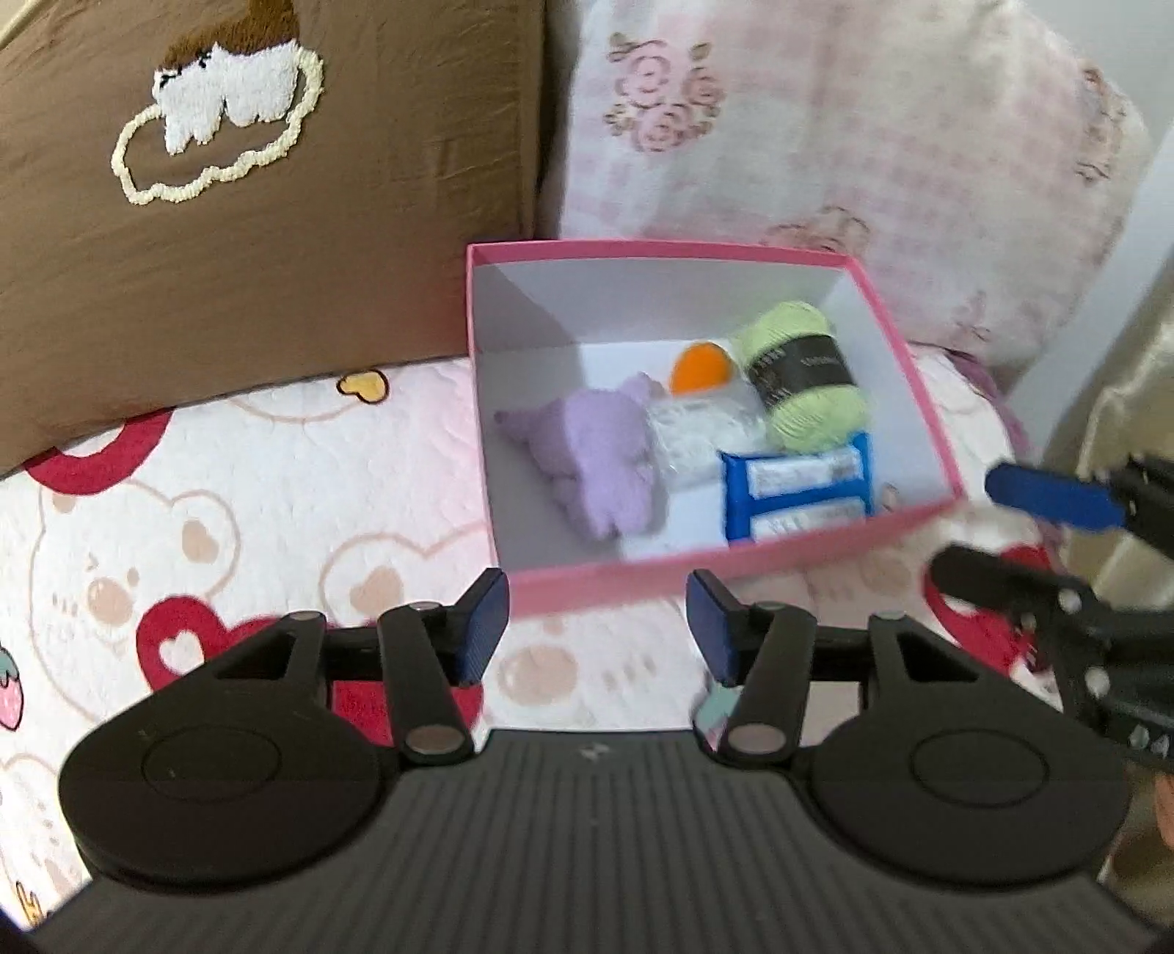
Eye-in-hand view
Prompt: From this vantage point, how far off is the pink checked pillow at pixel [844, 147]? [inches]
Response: ~12.1 inches

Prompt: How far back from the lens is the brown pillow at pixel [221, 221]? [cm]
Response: ~24.6 centimeters

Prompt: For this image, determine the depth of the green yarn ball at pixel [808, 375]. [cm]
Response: ~35.9 centimeters

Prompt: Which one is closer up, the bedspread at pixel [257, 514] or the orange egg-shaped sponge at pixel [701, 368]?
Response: The bedspread

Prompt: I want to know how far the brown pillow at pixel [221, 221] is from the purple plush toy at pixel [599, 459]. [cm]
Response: ~28.0 centimeters

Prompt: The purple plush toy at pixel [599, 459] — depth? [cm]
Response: ~34.0 centimeters

